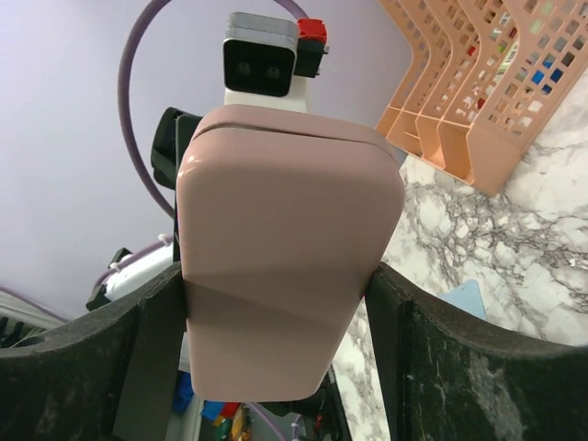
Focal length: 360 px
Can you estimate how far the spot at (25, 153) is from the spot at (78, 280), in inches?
Around 12.1 inches.
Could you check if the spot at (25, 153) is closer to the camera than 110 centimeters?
yes
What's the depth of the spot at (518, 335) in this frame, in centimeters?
Somewhere near 7.1 centimeters.
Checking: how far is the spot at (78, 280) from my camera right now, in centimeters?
It's about 86.0 centimeters away.
